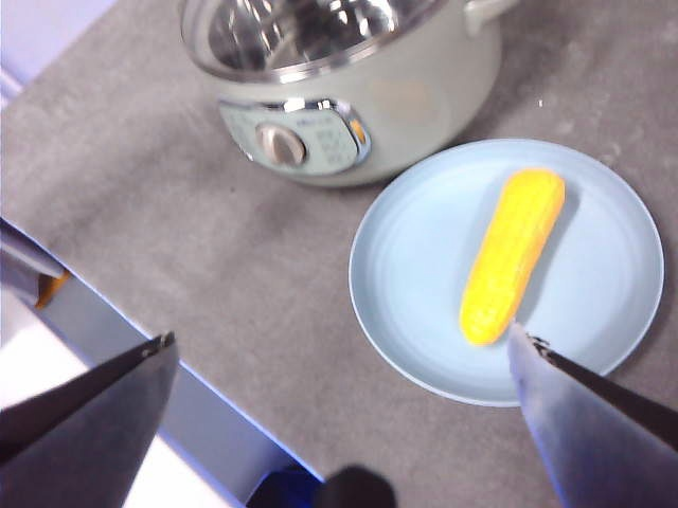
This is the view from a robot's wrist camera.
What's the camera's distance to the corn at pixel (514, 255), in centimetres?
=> 30.3 cm
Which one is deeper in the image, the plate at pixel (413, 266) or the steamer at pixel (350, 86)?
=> the plate
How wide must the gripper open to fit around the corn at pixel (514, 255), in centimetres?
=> 3.6 cm
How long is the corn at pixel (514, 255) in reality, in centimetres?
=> 12.9 cm
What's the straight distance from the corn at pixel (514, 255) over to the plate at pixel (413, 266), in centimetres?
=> 8.1 cm
